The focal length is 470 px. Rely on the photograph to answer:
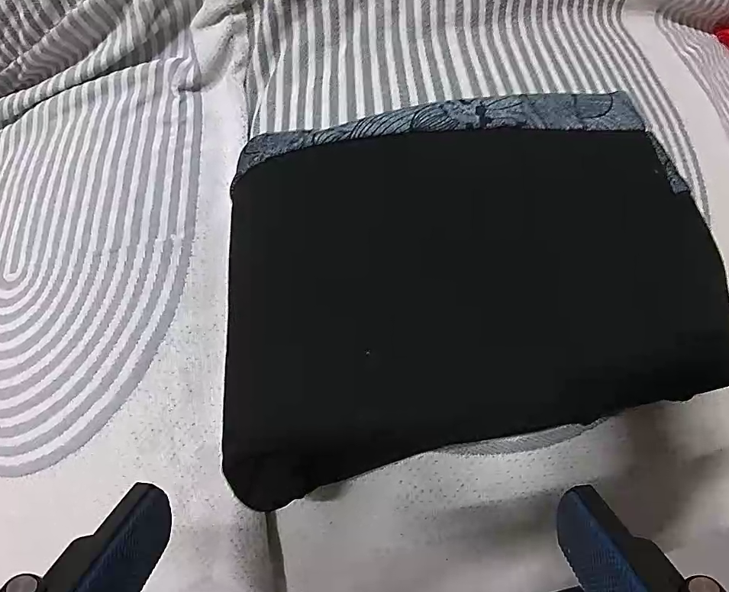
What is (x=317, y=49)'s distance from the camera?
0.350 meters

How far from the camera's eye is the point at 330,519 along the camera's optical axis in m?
0.253

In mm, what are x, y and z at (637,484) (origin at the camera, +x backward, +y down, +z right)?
(-250, 118, 180)

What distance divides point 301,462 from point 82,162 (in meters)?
0.298

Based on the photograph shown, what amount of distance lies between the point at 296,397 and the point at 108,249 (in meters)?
0.194

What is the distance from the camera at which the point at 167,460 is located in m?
0.252

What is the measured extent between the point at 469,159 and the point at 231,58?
249mm

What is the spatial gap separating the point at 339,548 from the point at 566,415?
0.513 ft

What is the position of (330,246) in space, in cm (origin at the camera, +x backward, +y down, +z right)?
(-22.1, -2.4, -1.6)

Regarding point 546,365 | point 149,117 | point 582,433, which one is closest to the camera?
point 546,365

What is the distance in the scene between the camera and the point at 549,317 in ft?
0.652

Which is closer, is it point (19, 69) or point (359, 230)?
point (359, 230)

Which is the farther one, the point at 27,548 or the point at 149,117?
the point at 149,117

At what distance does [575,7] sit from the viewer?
0.354m

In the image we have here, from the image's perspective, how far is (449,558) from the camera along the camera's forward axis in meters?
0.250

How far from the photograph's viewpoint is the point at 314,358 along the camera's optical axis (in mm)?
204

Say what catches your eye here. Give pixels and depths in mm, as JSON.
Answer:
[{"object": "grey-striped white bed", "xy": [69, 290], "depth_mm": 282}, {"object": "blue patterned waistband", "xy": [473, 115], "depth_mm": 243}]

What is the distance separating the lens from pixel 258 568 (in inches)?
9.75
